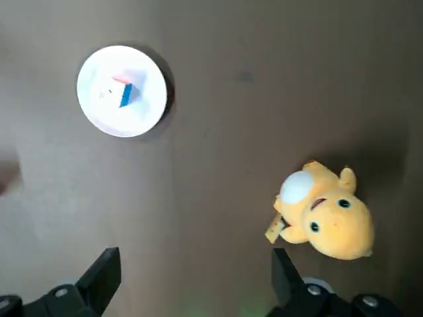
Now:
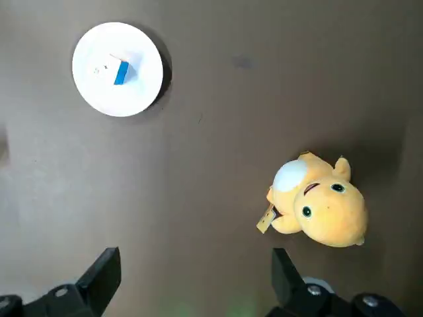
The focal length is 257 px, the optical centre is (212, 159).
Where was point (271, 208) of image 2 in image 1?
[279, 218]
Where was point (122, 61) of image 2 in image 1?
[126, 84]
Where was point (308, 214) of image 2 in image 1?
[316, 229]
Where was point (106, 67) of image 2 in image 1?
[110, 91]
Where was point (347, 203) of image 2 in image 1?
[354, 220]
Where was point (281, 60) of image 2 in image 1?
[282, 72]
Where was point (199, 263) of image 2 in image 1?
[211, 271]
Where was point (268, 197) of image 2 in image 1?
[275, 206]
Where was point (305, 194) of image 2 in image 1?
[312, 209]
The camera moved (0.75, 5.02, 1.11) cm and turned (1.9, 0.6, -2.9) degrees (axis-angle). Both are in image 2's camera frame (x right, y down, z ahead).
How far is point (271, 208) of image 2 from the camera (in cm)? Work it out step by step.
Match in image 1: (279, 218)
Lens distortion: small
With the camera's turn undone = (279, 218) rotated by (-1.9, -0.6, 2.9) degrees = (273, 230)
Shift in y = 230 - 208 = 22 px
Pixels from centre = 230 - 159 = 71 px
Depth = (focal length × move down - pixels from centre × move ahead) / shift = (257 × 5.02 - 71 × 1.11) / 22 = (1290.14 - 78.81) / 22 = 1211.33 / 22 = 55.1 cm
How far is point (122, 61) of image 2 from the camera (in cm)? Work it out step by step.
Match in image 1: (126, 84)
Lens distortion: small
With the camera's turn undone = (126, 84) rotated by (-1.9, -0.6, 2.9) degrees = (127, 89)
Shift in y = 89 - 61 = 28 px
Pixels from centre = 89 - 159 = -70 px
Depth = (focal length × move down - pixels from centre × move ahead) / shift = (257 × 5.02 - (-70) × 1.11) / 28 = (1290.14 - (-77.7)) / 28 = 1367.84 / 28 = 48.9 cm
